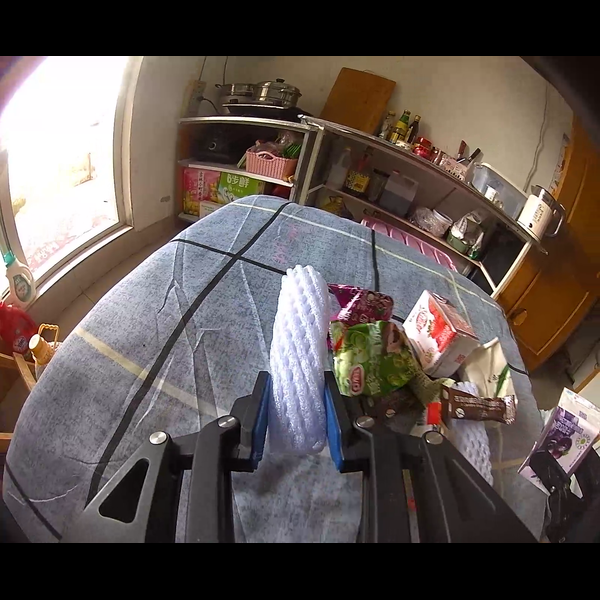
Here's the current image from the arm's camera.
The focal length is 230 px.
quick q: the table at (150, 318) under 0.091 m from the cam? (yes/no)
No
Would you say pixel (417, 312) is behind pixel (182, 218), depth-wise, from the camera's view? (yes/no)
No
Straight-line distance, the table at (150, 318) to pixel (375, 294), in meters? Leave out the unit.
0.183
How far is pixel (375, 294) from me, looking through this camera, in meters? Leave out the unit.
0.177
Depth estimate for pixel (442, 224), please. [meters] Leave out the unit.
0.944
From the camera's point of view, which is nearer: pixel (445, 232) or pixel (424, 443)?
pixel (424, 443)
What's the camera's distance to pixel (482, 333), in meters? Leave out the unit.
0.270
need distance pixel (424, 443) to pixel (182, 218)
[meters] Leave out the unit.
1.446
